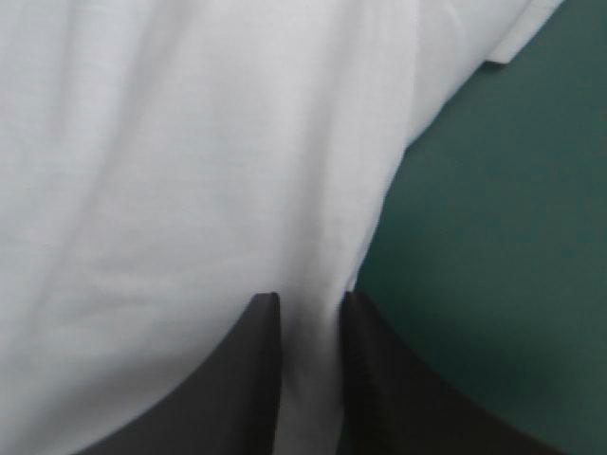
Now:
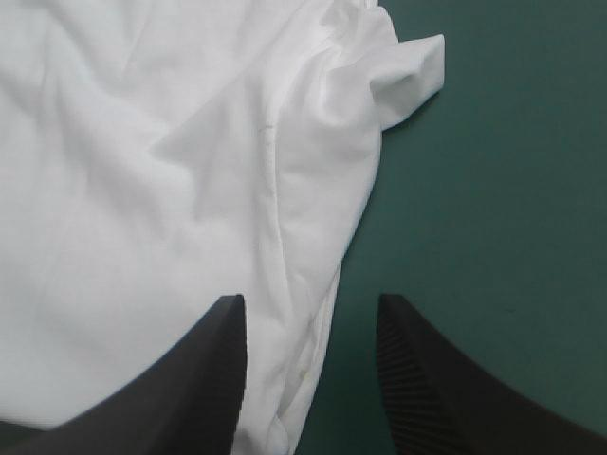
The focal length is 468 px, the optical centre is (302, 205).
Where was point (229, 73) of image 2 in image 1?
out of view
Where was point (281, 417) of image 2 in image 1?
out of view
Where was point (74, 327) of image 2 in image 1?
out of view
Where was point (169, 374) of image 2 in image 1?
on the gripper
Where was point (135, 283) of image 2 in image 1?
out of view
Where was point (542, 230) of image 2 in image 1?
out of view
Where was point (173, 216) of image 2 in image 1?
out of view
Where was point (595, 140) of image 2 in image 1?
out of view
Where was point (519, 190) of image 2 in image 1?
out of view
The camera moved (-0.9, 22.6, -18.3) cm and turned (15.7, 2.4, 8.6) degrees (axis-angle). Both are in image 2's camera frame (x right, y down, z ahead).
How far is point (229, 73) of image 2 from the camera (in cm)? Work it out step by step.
In image 1: out of view, so can't triangulate
Depth ≈ 27.7 cm
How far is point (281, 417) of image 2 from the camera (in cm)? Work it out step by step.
In image 1: out of view, so can't triangulate
Depth ≈ 21.8 cm
